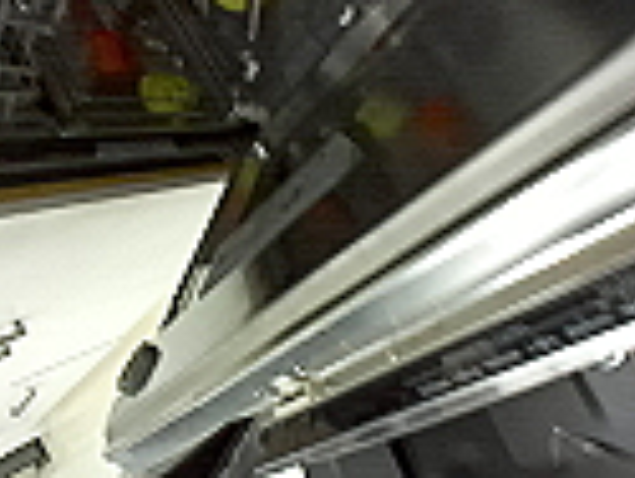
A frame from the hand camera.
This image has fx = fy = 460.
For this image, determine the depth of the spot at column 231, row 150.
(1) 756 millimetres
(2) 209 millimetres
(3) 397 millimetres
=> (1)
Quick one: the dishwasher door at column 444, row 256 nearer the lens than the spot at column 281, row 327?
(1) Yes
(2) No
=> (1)
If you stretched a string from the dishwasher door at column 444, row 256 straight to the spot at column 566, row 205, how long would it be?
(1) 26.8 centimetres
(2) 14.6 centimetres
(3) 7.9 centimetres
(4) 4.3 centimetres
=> (4)
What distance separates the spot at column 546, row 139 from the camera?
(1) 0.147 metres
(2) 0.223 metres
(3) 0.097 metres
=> (1)
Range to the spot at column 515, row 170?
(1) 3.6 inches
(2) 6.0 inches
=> (2)
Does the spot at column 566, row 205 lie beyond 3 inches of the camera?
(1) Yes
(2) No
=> (1)
